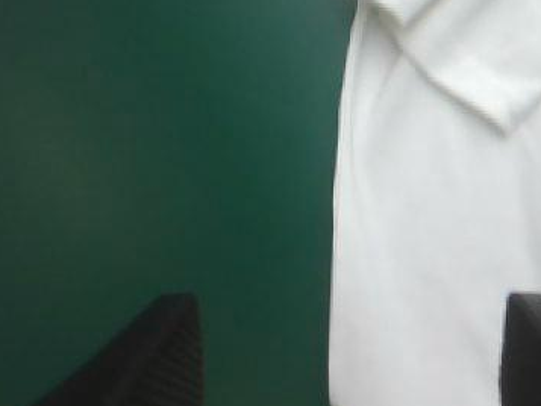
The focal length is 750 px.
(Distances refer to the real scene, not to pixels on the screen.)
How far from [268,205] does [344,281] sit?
0.054 meters

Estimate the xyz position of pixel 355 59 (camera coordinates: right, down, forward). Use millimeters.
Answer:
(42, -72, 371)

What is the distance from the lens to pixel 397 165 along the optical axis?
35.7 centimetres

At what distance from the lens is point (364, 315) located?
0.346 metres

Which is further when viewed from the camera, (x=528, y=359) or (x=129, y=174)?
(x=129, y=174)

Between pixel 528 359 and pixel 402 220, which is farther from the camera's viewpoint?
pixel 402 220

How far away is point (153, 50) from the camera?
1.335ft

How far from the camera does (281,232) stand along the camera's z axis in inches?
14.50

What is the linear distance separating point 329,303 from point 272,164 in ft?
0.246

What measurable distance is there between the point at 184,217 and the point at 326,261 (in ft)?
0.253

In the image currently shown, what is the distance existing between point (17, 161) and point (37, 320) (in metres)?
0.086

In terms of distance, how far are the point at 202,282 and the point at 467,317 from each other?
12.9 cm

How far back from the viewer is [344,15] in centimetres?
37.9

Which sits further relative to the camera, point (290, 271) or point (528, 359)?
point (290, 271)

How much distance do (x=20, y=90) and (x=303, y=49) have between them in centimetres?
16.0

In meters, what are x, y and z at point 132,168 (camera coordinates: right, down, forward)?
(-0.071, -0.018, 0.398)

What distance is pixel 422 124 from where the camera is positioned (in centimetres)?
35.7

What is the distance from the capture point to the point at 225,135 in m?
0.386

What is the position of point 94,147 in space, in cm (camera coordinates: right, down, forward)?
(-9.2, -3.0, 40.6)

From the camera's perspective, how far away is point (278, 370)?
35.7 cm

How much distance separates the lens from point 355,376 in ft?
1.128
